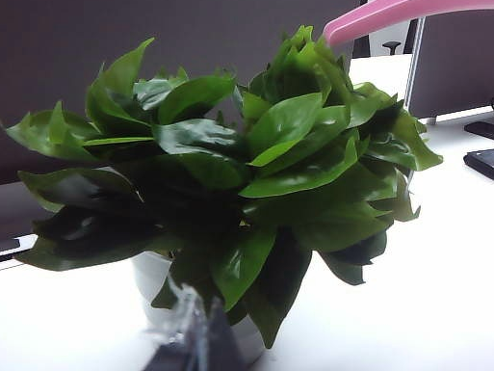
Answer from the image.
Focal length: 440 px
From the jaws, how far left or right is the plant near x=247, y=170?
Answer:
0.4 inches right
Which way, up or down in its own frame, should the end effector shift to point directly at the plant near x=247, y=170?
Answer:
Down
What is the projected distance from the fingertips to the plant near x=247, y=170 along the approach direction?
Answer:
About 5.7 inches
